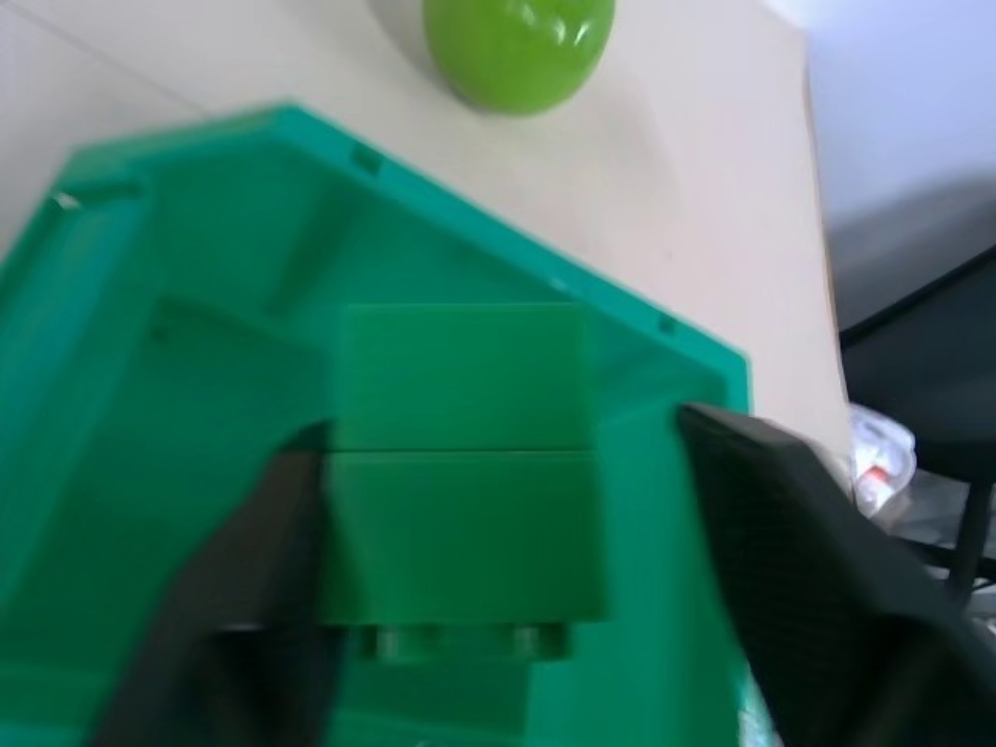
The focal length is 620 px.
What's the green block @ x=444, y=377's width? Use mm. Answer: ~20 millimetres
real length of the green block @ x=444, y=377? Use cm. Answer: ~3.4 centimetres
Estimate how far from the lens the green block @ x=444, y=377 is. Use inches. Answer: ~3.3 inches
